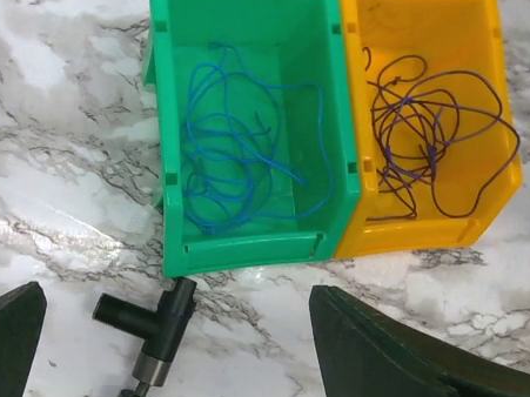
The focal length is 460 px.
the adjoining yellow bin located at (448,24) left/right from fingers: Right 19cm.
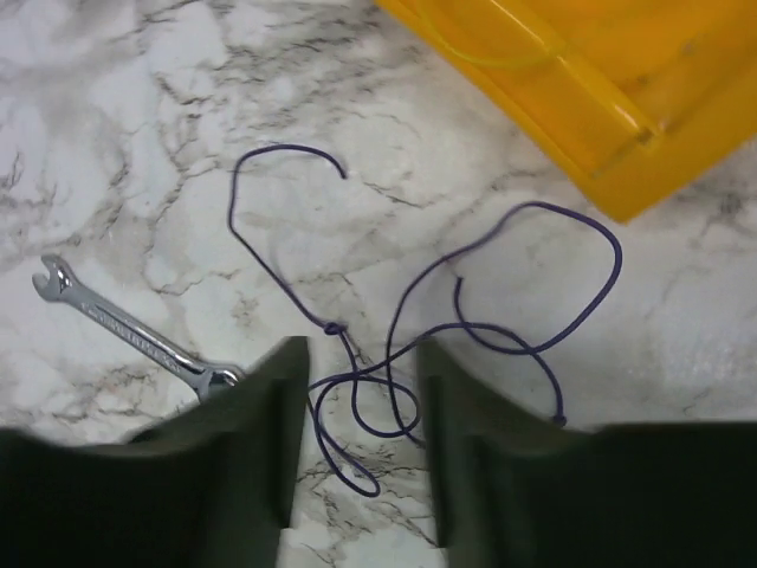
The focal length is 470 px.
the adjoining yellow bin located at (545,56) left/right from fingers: Right 5cm.
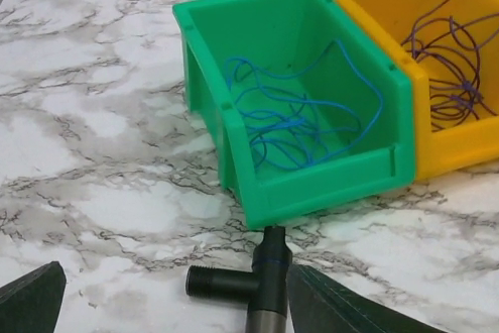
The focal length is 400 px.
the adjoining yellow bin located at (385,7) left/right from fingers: Right 18cm.
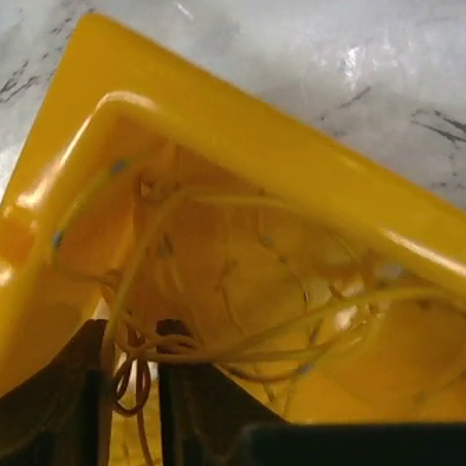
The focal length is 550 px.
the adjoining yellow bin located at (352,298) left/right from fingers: Right 6cm.
